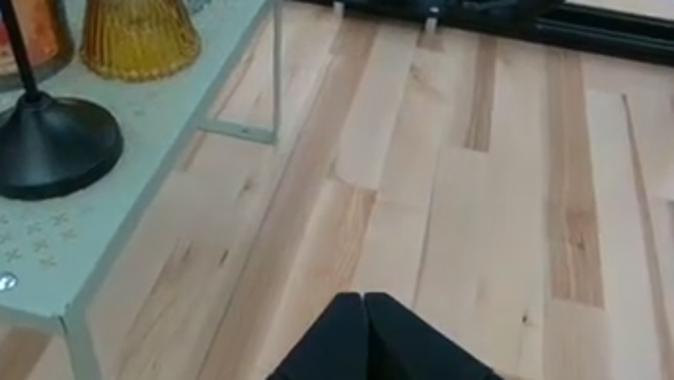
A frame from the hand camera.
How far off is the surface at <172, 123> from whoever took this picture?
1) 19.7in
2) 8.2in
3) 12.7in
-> 3)
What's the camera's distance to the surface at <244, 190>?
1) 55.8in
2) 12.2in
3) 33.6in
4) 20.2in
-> 4)
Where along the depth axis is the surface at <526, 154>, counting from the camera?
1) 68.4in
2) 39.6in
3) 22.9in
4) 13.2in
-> 3)
